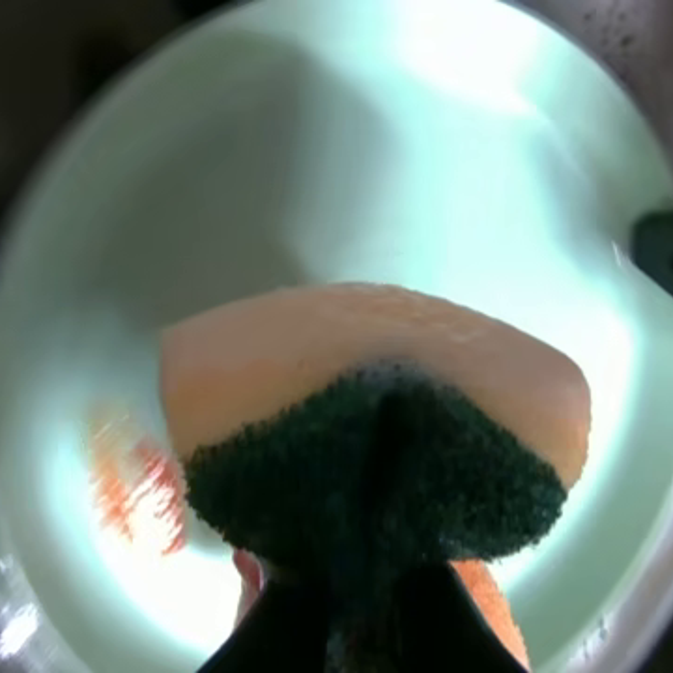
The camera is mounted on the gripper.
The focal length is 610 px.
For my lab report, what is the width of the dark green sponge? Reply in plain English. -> The dark green sponge has a width of 0.034 metres.
